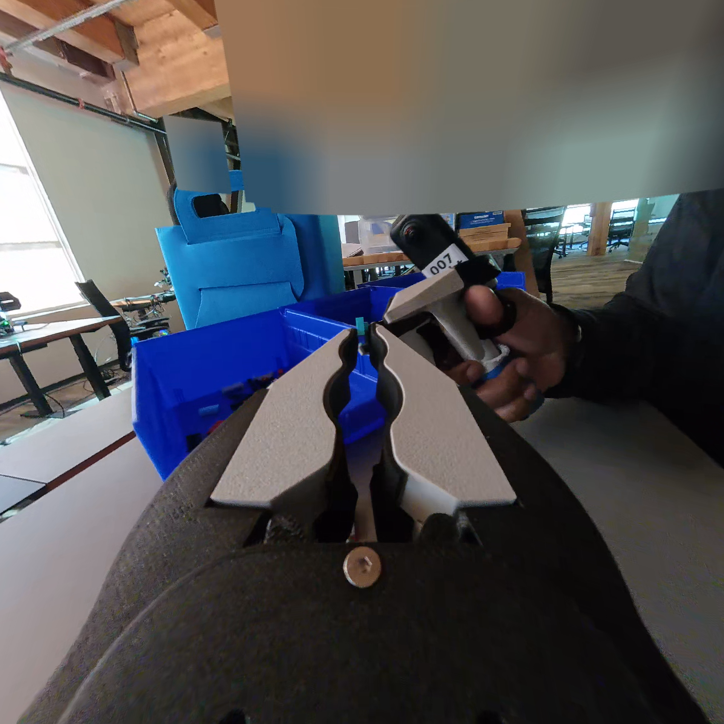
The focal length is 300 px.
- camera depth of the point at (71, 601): 196 mm.
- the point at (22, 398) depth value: 2894 mm.
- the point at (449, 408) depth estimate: 87 mm.
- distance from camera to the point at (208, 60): 3294 mm.
